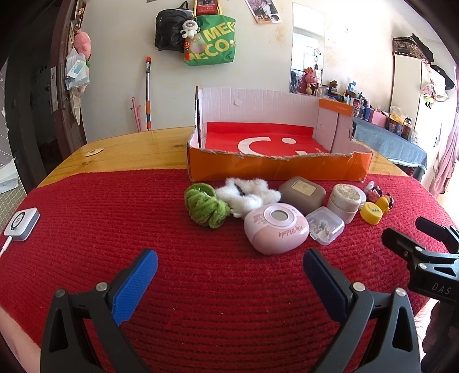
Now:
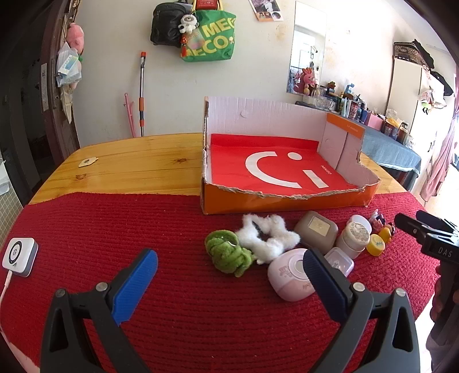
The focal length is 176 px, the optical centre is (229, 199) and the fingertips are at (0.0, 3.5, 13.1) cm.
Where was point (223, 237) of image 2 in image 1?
[199, 189]
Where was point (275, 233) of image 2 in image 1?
[256, 192]
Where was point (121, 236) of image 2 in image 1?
[113, 200]
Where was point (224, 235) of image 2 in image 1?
[201, 187]
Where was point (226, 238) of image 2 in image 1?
[203, 190]
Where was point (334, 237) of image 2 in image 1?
[321, 199]
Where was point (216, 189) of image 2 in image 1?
[199, 152]
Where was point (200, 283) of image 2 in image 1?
[175, 235]
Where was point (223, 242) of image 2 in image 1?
[199, 192]
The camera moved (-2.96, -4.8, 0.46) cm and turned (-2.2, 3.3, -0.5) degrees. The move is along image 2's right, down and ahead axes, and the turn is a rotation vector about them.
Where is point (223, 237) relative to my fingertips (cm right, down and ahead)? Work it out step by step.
In image 1: (199, 189)
Lens distortion: small
Without the rotation = (199, 189) rotated by (2.2, -3.3, 0.5) degrees = (188, 182)
Disparity in y = 182 − 237 = -55 px
Pixels from centre = 182 − 199 = -17 px
Depth = (focal length × move down − pixels from centre × move ahead) / disparity = (176 × (-4.8) − (-17) × 0.46) / (-55) = (-844.8 − (-7.82)) / (-55) = -836.98 / (-55) = 15.2 cm
Right of the camera = (x − centre x) × depth / focal length = (223 − 229) × 15.2 / 176 = -0.5 cm
Down from the camera = (y − centre y) × depth / focal length = (237 − 199) × 15.2 / 176 = 3.3 cm
From the fingertips = (right, down, depth) − fingertips = (-0.5, 3.3, 15.2) − (0.0, 3.5, 13.1) = (-0.5, -0.2, 2.1) cm
Between the fingers? no
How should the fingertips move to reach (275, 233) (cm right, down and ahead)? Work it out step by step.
In image 1: (256, 192)
Lens distortion: small
Without the rotation = (256, 192) rotated by (2.2, -3.3, 0.5) degrees = (246, 185)
Disparity in y = 185 − 233 = -48 px
Pixels from centre = 185 − 199 = -14 px
Depth = (focal length × move down − pixels from centre × move ahead) / disparity = (176 × (-4.8) − (-14) × 0.46) / (-48) = (-844.8 − (-6.44)) / (-48) = -838.36 / (-48) = 17.5 cm
Right of the camera ≈ 4.7 cm
Down from the camera ≈ 3.5 cm
From the fingertips = (right, down, depth) − fingertips = (4.7, 3.5, 17.5) − (0.0, 3.5, 13.1) = (4.7, 0.0, 4.4) cm
Between the fingers? no
